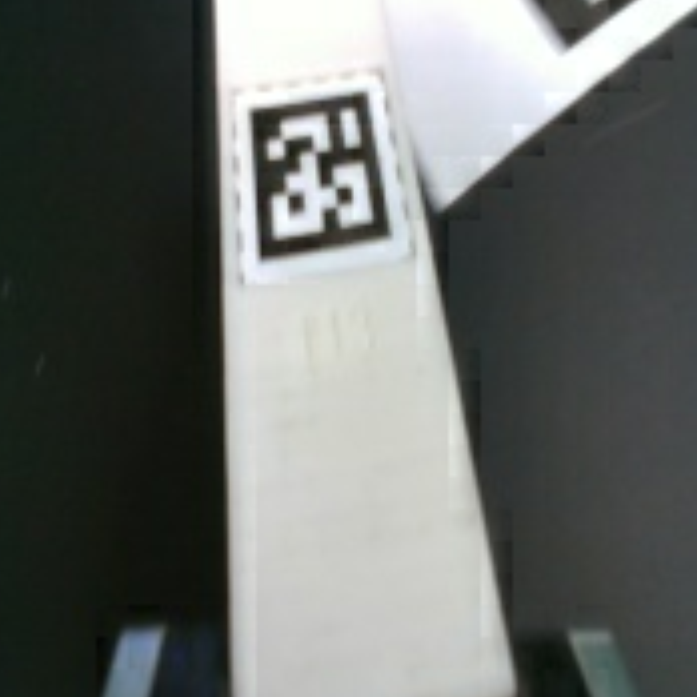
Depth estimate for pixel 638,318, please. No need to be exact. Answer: Roughly 16 cm.
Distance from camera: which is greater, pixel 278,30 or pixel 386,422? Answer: Pixel 278,30.
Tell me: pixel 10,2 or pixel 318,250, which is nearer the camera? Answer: Pixel 318,250.
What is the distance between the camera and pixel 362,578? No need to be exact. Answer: Roughly 7 cm.
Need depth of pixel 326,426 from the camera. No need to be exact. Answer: Roughly 8 cm.
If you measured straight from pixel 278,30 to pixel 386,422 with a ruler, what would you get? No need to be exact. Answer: Roughly 5 cm.
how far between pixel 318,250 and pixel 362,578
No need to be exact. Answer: Roughly 3 cm.
